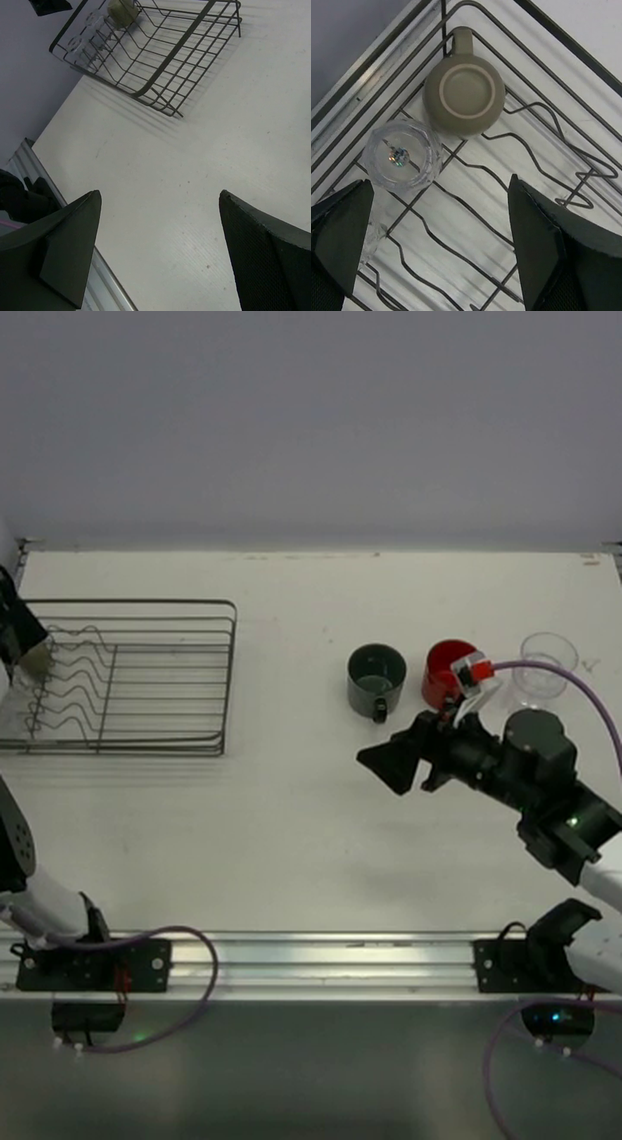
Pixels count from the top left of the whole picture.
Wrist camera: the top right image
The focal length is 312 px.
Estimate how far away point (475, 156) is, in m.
0.300
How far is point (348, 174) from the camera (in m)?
0.288
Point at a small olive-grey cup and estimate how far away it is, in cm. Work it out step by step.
Location: (465, 97)
Edges: (441, 61), (485, 130)
Span in the image = √((485 − 441)² + (130 − 61)²) = 82 px
True span ≈ 5.9 cm
Distance = focal length × true span ÷ span in the image = 312 × 5.9 ÷ 82 = 22.4 cm
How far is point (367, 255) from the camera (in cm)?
25.0
